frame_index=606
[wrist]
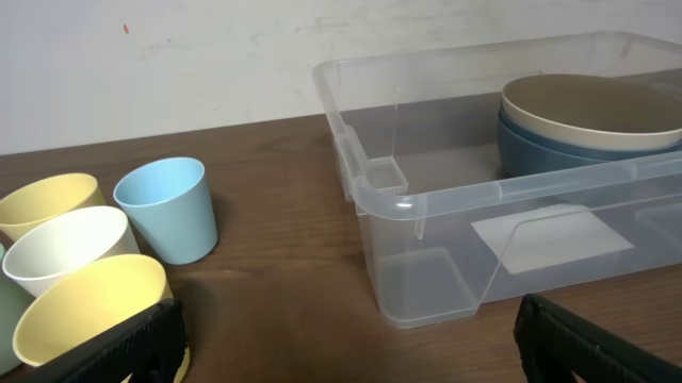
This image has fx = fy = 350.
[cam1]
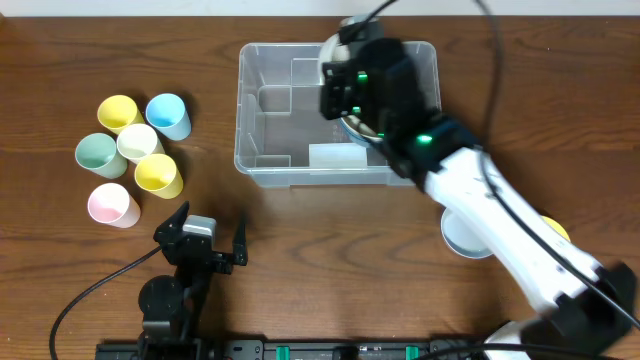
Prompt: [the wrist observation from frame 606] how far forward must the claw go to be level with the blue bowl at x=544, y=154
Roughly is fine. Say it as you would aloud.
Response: Twenty-four centimetres.

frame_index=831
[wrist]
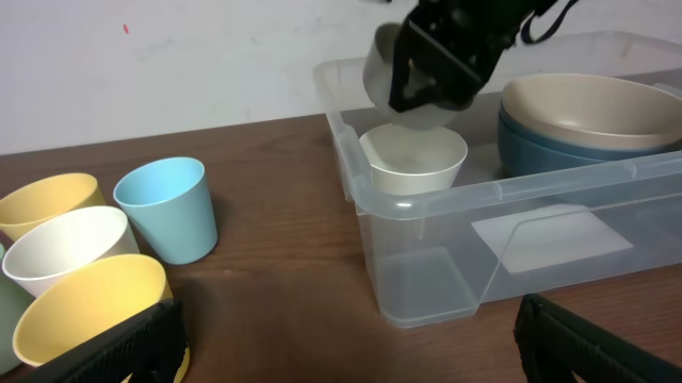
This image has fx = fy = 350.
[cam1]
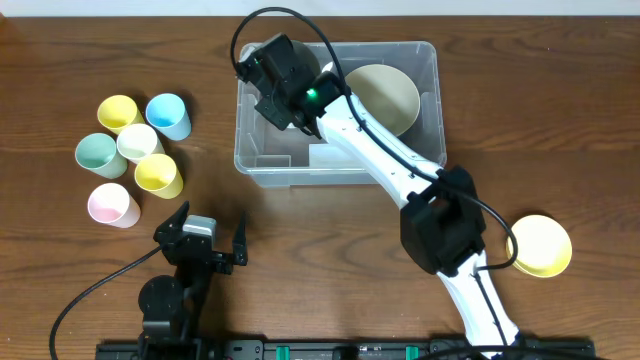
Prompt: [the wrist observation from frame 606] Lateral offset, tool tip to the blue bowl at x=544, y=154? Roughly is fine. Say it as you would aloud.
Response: Right nineteen centimetres.

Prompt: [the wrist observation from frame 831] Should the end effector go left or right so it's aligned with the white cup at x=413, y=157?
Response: Right.

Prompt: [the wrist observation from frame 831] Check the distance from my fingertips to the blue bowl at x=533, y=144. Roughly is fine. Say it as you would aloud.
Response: Thirty-one centimetres.

